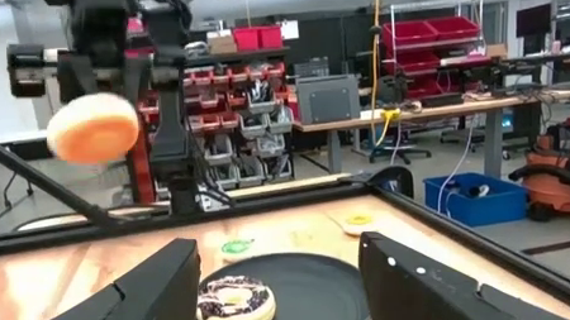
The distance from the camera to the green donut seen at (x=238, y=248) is 0.59 m.
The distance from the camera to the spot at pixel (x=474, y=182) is 2.83 m.
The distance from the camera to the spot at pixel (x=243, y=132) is 2.29 m.
